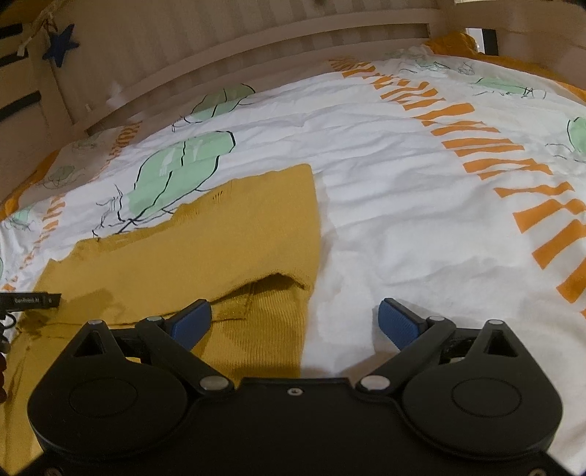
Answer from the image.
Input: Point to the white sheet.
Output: 403,220
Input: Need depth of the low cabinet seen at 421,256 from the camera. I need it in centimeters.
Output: can't see any low cabinet
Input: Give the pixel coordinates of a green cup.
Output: not in the image
